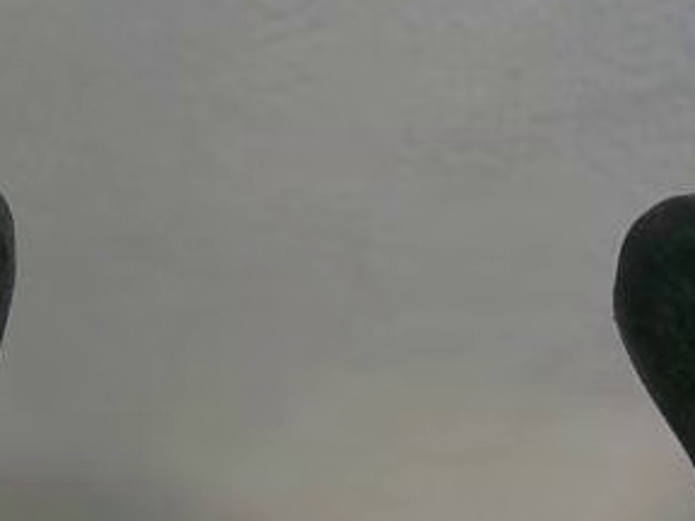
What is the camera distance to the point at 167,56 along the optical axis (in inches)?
9.56

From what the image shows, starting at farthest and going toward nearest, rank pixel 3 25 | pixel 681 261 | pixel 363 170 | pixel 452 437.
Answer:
pixel 452 437 → pixel 363 170 → pixel 3 25 → pixel 681 261

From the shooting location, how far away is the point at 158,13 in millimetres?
233

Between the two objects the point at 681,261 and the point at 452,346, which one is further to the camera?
the point at 452,346

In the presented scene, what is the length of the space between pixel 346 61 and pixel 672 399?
0.17 meters

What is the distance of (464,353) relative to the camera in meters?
0.35

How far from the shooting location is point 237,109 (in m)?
0.26

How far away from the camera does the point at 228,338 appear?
13.28 inches

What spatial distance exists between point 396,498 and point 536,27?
25.1cm

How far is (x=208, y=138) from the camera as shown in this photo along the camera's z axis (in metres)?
0.27

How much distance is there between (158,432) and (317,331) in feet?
0.29

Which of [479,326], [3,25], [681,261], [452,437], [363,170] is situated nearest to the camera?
[681,261]

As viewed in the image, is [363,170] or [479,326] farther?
[479,326]

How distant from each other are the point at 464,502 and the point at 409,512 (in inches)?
0.97

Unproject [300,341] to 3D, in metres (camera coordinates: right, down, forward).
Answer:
(-0.016, 0.027, 0.341)

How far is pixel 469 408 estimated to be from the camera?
15.07 inches

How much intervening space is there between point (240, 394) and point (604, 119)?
0.17 metres

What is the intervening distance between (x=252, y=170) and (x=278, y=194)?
13mm

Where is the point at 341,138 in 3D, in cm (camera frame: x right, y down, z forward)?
(-0.2, -3.4, 27.0)

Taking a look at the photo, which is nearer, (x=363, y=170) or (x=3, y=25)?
(x=3, y=25)

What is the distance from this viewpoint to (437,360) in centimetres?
35.6

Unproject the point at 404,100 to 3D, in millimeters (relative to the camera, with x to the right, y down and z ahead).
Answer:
(15, -43, 260)

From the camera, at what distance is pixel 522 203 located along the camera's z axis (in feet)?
0.97
